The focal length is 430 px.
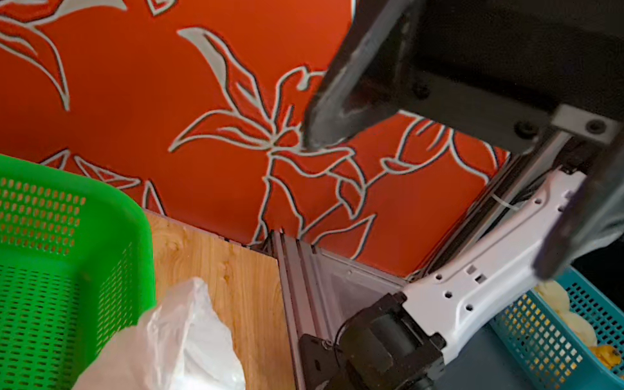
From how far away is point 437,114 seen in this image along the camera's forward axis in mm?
199

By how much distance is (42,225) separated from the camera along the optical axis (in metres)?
0.404

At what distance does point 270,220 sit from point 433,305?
342mm

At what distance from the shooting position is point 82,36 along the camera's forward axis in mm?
531

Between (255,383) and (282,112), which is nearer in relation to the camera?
(255,383)

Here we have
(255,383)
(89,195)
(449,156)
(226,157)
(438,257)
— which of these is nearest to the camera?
(89,195)

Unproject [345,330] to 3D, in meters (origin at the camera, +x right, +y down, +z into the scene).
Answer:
(0.028, 0.127, 0.454)

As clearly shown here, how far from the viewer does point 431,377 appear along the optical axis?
1.433 ft

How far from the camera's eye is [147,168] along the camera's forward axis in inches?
25.28

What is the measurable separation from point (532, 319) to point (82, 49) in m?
0.765

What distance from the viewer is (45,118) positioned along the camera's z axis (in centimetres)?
56.9

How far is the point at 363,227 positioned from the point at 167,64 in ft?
1.336

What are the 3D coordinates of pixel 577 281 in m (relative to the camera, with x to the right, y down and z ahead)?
(0.471, 0.153, 0.961)

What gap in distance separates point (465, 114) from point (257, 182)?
20.48 inches

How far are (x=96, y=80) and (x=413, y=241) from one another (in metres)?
0.572

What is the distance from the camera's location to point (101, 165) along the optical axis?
0.623 m

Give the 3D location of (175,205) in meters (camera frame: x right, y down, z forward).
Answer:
(-0.226, 0.016, 0.684)

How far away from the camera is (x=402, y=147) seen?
0.711m

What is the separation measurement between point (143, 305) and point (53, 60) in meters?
0.397

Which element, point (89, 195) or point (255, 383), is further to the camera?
point (255, 383)

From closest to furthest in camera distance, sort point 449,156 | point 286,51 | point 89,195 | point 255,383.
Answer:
point 89,195 < point 255,383 < point 286,51 < point 449,156

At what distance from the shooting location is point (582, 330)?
34.21 inches
